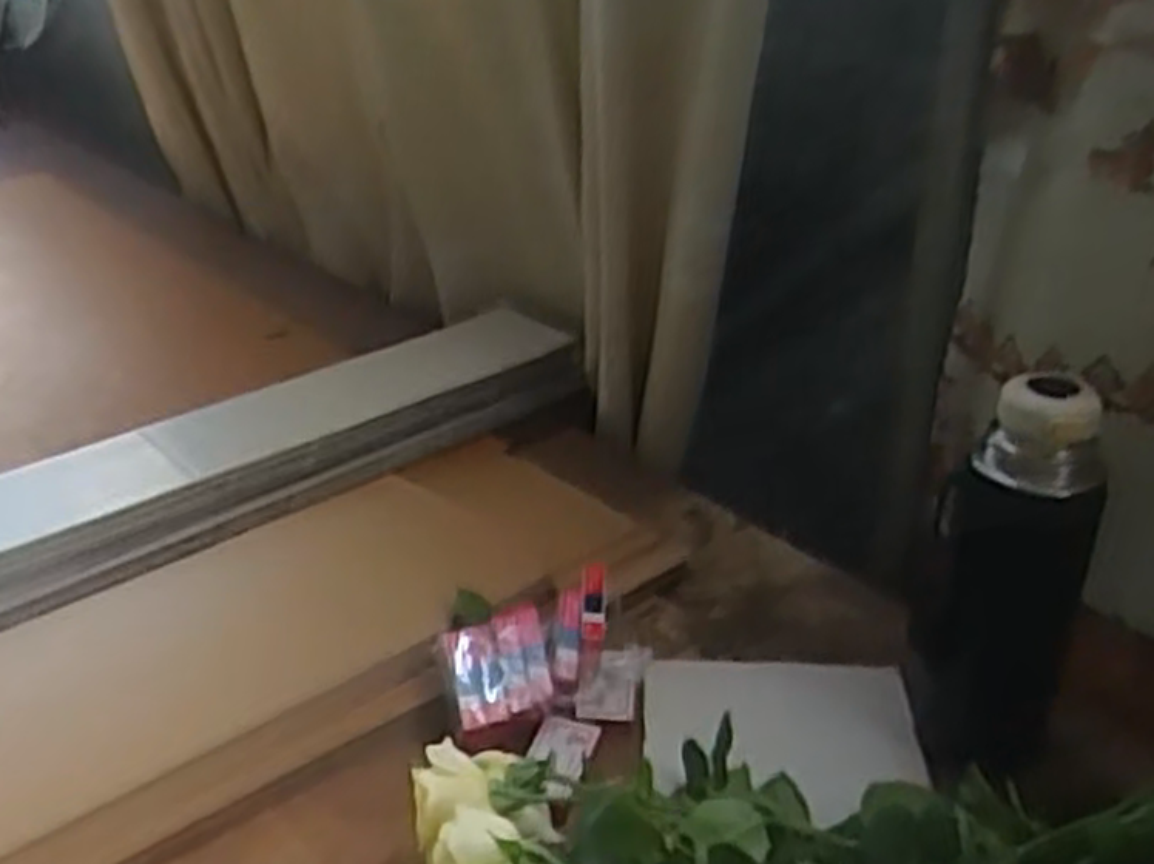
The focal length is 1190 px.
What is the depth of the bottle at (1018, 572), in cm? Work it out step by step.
Endpoints: (1055, 371), (950, 775)
Real size ≈ 25.5 cm
Apparent size = √((1055 - 950)² + (775 - 371)²) = 417 px
Distance = focal length × real size / apparent size = 1190 × 25.5 / 417 = 72.8 cm
